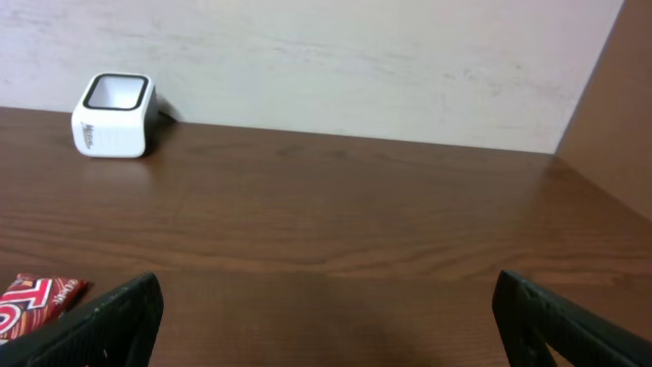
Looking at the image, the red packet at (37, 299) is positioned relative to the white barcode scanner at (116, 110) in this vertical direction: down.
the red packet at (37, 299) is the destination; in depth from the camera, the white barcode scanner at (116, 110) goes closer
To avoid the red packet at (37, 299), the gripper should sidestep right.
